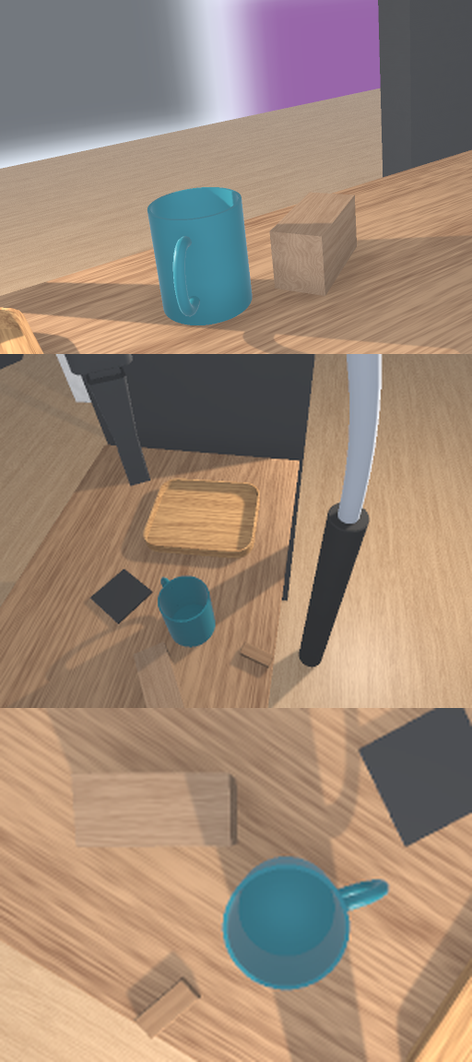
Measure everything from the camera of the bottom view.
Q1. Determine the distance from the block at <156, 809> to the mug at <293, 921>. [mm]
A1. 146 millimetres

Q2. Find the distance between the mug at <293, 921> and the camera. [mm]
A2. 519 millimetres

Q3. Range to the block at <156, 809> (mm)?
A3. 462 millimetres

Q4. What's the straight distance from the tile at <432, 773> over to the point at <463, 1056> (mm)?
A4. 243 millimetres

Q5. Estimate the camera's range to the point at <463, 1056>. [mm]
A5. 518 millimetres

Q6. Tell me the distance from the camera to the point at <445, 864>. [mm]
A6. 507 millimetres

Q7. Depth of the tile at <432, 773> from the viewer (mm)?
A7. 496 millimetres

